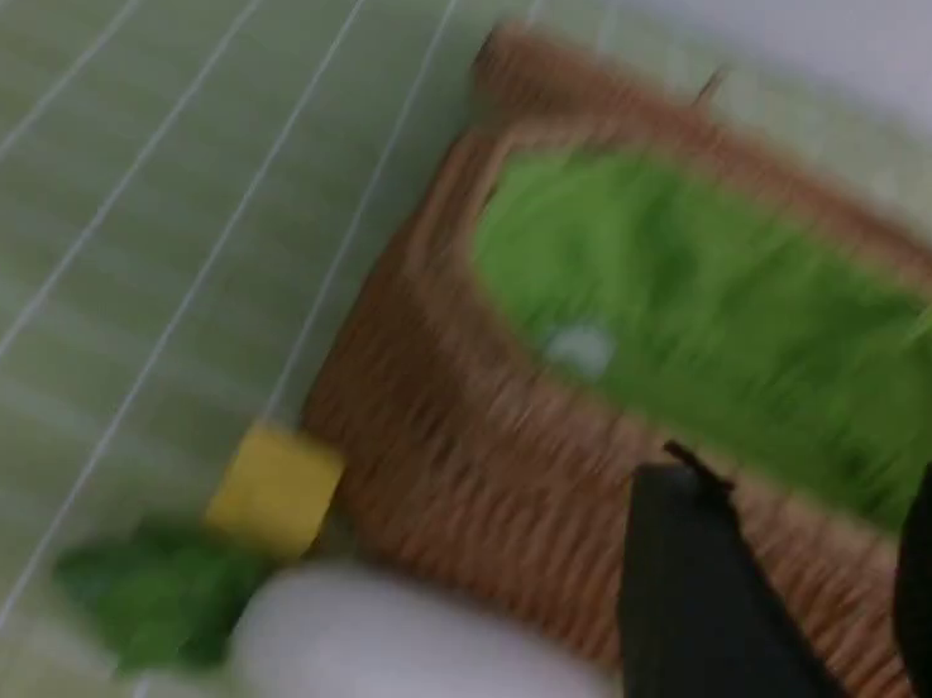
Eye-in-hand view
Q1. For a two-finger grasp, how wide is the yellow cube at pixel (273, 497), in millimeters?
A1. about 35 millimeters

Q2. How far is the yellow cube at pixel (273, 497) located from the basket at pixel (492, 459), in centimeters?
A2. about 7.3 centimeters

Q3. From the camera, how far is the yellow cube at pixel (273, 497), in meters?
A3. about 0.362 meters

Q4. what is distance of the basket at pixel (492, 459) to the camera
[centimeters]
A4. about 33.7 centimeters

